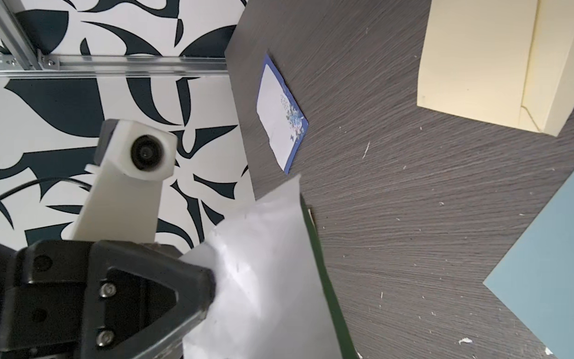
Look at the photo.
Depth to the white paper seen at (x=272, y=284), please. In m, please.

0.111

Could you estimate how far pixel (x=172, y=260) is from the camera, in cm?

14.7

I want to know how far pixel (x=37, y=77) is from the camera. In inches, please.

26.4

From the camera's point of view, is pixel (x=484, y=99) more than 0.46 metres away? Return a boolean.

false

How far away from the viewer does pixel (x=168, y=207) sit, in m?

0.741

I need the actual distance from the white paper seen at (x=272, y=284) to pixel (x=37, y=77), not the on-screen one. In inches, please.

31.0

